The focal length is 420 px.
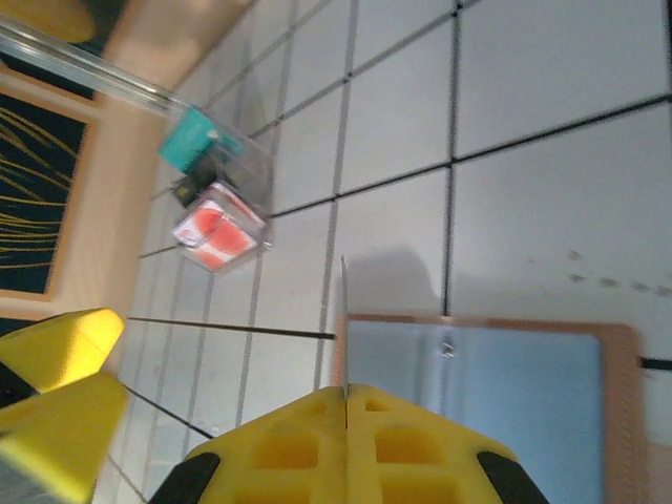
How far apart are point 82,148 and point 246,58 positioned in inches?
16.12

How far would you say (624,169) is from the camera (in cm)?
16.3

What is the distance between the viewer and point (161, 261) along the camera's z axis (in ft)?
1.95

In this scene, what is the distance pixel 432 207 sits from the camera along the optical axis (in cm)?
23.5

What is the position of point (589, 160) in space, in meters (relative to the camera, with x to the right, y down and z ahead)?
(0.108, -0.041, 0.174)

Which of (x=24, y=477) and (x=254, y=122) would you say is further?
(x=254, y=122)

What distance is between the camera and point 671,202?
150 millimetres

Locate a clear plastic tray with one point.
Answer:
(263, 168)

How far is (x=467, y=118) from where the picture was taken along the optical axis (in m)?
0.23

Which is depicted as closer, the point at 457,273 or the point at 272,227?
the point at 457,273

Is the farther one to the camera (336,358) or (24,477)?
(336,358)

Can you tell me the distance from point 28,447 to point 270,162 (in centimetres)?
30.6

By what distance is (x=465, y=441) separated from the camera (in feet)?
0.21

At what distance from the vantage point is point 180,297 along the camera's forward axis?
50.6 cm

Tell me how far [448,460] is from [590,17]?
211 mm

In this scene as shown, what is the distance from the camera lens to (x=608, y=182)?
16.7 cm

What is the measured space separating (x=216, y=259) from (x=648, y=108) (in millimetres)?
346

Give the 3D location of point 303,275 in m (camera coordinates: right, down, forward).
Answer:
(-0.024, 0.015, 0.317)
